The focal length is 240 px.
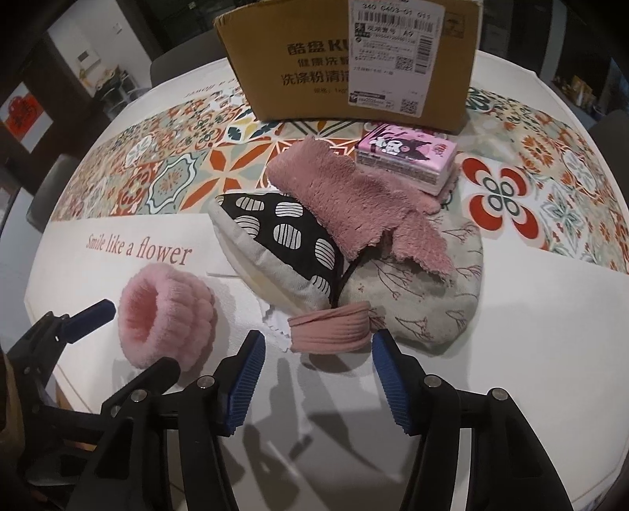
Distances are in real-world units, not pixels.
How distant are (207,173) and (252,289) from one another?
157 millimetres

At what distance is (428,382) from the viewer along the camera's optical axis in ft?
0.23

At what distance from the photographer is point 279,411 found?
0.14 metres

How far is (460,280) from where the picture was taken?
0.12 metres

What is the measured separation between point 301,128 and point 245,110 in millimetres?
113

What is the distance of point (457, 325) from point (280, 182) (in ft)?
0.44

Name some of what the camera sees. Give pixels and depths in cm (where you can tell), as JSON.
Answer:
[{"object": "cardboard box", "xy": [354, 59]}, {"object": "folded pink ribbed band", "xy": [330, 328]}, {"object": "pink tissue pack", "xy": [409, 157], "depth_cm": 14.3}, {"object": "black-and-white patterned mitt", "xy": [283, 252], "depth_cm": 11.6}, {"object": "grey floral mitt", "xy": [429, 291], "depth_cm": 12.7}, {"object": "pink fuzzy cloth", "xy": [354, 201], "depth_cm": 12.1}]

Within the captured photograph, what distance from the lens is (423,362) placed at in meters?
0.13

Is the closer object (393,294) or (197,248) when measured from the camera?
(393,294)

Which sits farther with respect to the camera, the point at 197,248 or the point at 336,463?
the point at 197,248

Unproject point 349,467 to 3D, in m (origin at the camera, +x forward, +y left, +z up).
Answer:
(0.114, -0.019, -0.123)

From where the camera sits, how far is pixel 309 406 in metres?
0.13

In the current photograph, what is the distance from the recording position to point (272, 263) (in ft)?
0.37

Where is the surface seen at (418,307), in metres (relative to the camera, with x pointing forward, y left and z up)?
(0.124, -0.055, -0.020)

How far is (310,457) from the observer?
12.0 centimetres

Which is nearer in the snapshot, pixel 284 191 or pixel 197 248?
pixel 284 191

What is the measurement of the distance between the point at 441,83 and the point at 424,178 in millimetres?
105

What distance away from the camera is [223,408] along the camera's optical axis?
64mm
